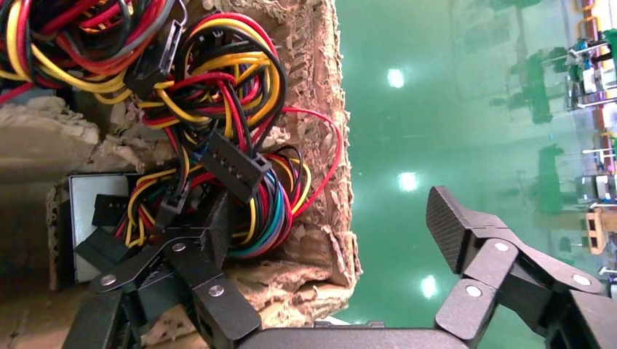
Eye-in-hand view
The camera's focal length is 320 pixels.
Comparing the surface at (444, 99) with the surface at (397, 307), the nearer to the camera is the surface at (397, 307).
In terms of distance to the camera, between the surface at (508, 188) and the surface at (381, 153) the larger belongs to the surface at (508, 188).
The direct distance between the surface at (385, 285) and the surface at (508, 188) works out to 6 ft.
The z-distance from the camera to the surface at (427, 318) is 6 ft.
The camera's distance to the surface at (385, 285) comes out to 5 ft.
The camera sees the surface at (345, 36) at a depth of 5 ft.
